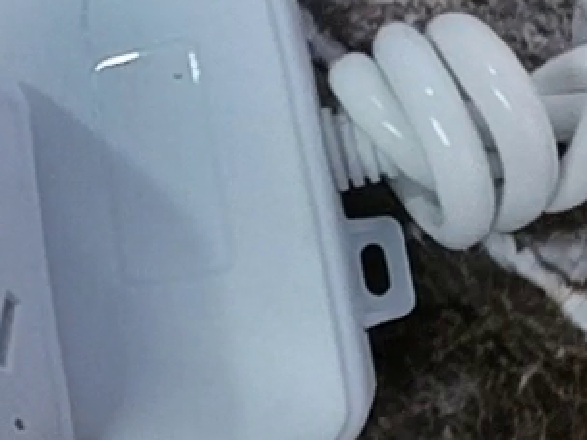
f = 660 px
(1) What is the depth value of the point at (26,238)? Answer in a sentence.
Solution: From the lens, the point at (26,238) is about 7 cm away.
(2) Say whether the point at (66,257) is located less than 4.7 cm from the camera that shot this. Reply YES or NO.
Solution: NO
(3) i need the depth for the point at (294,186)
Answer in a sentence.
Solution: In this image, the depth of the point at (294,186) is roughly 7 cm.
(4) What's the depth of the point at (338,186) in this frame? Answer in a sentence.
Solution: The camera's distance to the point at (338,186) comes out to 8 cm.
